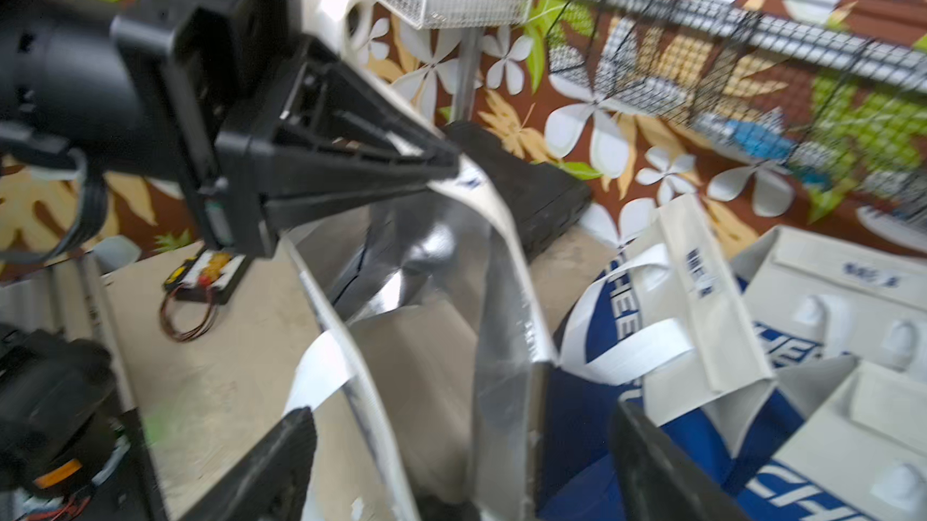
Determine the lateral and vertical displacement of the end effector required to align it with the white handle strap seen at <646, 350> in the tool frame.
right 13.6 centimeters, then down 11.0 centimeters

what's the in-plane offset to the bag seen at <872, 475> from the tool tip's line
right 26.0 centimeters, then down 14.9 centimeters

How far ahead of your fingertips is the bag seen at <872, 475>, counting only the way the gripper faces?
about 7.7 centimeters

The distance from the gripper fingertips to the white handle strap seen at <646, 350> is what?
about 22.2 centimeters

